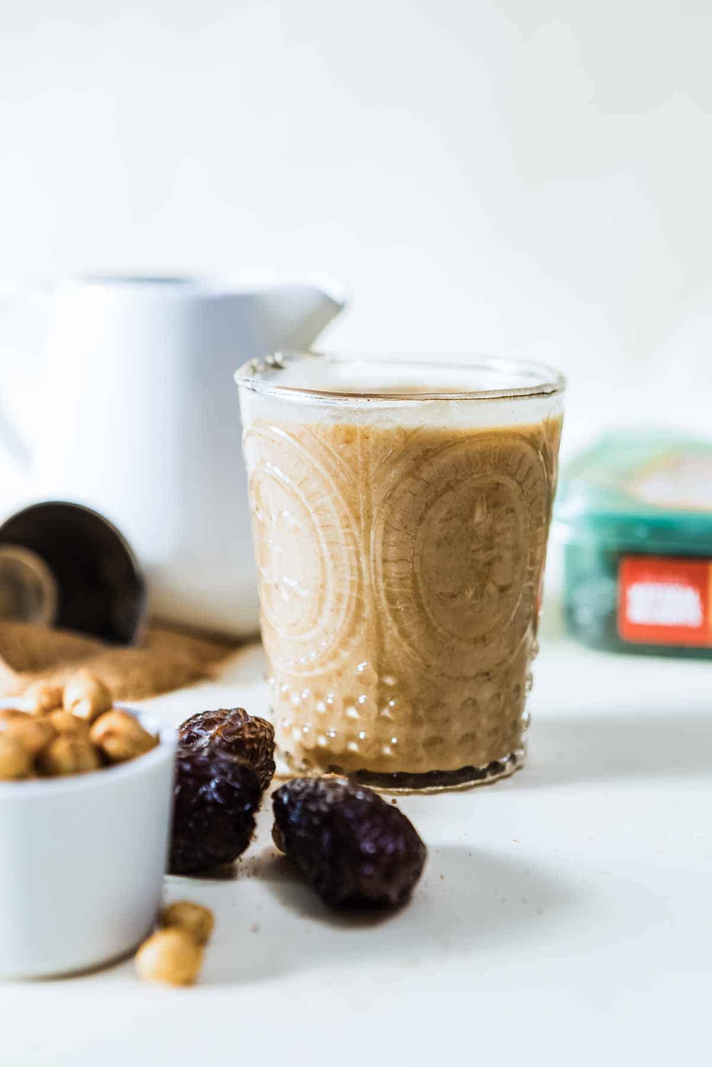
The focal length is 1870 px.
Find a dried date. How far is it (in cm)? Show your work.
Position in the image: (347, 842)
Edge pixels: (275, 794), (413, 885)
Apparent span = √((413 - 275)² + (885 - 794)²) = 165 px
Actual span ≈ 3.5 cm
Depth = focal length · actual span / apparent span = 1870 · 3.5 / 165 = 39.7 cm
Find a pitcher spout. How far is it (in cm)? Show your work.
Position in the image: (301, 309)
Edge pixels: (267, 319), (345, 296)
Apparent span = √((345 - 267)² + (319 - 296)²) = 81 px
Actual span ≈ 2.5 cm
Depth = focal length · actual span / apparent span = 1870 · 2.5 / 81 = 57.7 cm
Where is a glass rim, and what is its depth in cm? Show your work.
Position in the image: (499, 365)
Edge pixels: (234, 374), (563, 378)
Apparent span = √((563 - 234)² + (378 - 374)²) = 329 px
Actual span ≈ 8.5 cm
Depth = focal length · actual span / apparent span = 1870 · 8.5 / 329 = 48.3 cm
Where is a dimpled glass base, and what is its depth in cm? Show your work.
Position in the image: (413, 779)
Edge pixels: (275, 775), (522, 766)
Apparent span = √((522 - 275)² + (775 - 766)²) = 247 px
Actual span ≈ 6.2 cm
Depth = focal length · actual span / apparent span = 1870 · 6.2 / 247 = 46.9 cm
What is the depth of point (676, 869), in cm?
42.5
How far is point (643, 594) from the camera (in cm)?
57.7
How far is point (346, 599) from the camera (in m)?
0.454
